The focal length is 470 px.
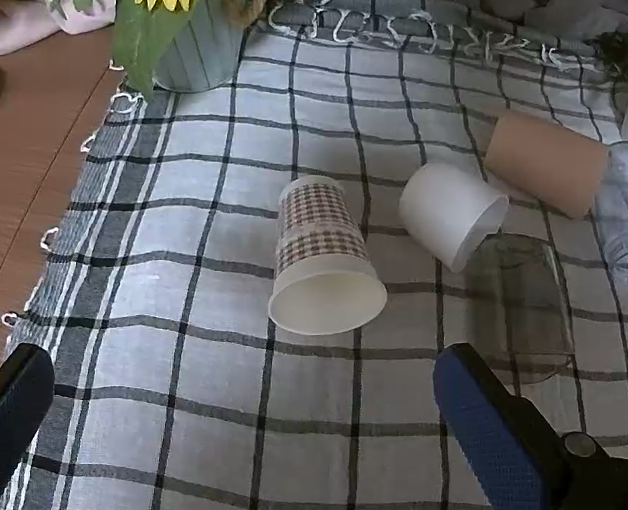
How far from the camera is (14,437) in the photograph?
0.253 ft

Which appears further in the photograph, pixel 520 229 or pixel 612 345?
pixel 520 229

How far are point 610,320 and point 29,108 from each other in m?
0.62

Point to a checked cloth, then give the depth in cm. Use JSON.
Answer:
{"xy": [249, 459], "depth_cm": 26.8}

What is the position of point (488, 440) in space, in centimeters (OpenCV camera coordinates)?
(3.8, 3.9, 8.7)

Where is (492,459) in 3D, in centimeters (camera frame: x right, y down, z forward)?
(3.8, 4.3, 8.5)

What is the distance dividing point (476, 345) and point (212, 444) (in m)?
0.20

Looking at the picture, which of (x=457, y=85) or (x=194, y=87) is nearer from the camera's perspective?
(x=194, y=87)

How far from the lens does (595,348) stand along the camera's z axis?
0.32 m

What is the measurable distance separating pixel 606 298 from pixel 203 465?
34.6cm

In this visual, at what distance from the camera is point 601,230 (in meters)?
0.38

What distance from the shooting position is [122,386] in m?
0.28

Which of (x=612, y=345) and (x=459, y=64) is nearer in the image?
(x=612, y=345)

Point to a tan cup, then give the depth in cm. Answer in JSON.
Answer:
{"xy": [547, 164], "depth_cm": 35.8}

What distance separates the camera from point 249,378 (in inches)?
11.67

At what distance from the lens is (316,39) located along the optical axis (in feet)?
1.66

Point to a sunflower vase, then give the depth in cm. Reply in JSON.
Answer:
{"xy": [193, 44], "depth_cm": 38.7}

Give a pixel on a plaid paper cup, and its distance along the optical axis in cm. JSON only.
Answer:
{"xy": [323, 259], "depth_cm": 27.1}

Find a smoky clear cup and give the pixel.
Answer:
[519,304]

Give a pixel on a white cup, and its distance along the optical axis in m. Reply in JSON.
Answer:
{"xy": [451, 215], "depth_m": 0.309}

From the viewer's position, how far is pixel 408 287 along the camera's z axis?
0.34 meters

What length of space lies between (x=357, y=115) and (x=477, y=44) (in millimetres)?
208

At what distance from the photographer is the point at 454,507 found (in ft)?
0.85
